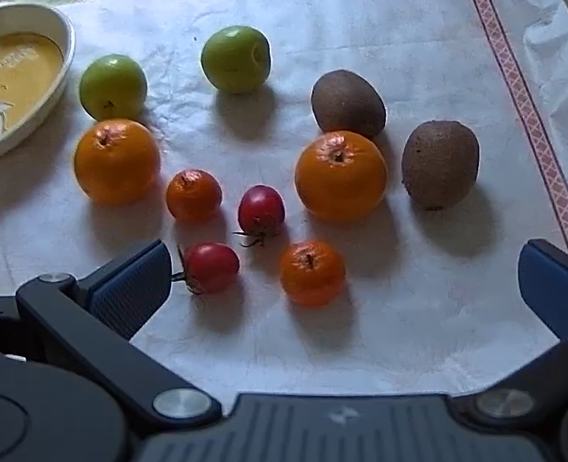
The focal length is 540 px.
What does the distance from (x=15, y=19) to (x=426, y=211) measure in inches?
16.84

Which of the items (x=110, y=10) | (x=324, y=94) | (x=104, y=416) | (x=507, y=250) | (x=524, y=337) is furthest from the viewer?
(x=110, y=10)

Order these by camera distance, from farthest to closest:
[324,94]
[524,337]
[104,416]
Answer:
1. [324,94]
2. [524,337]
3. [104,416]

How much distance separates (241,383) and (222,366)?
1.5cm

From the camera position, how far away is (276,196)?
35.0 cm

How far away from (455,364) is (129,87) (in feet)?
0.973

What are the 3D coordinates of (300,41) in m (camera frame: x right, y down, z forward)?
(0.013, -0.161, 0.450)

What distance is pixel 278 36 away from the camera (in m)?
0.455

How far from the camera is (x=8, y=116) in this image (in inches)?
16.84

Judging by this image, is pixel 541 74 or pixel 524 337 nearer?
pixel 524 337

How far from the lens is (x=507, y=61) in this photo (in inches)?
16.40

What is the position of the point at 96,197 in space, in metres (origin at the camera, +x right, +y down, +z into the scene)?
(-0.128, -0.019, 0.361)

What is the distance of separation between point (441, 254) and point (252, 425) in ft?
0.979

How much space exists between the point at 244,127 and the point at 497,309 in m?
0.224

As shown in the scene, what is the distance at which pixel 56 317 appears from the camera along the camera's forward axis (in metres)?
0.083

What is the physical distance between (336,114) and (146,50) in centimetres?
20.2

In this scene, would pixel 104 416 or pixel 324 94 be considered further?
pixel 324 94

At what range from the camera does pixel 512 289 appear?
323mm

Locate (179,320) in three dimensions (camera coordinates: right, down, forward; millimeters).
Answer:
(-65, 57, 335)

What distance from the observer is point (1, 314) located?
87 mm

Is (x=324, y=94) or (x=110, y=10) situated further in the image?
(x=110, y=10)

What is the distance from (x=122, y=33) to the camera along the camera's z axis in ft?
1.562

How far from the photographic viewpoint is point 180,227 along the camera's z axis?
0.368m
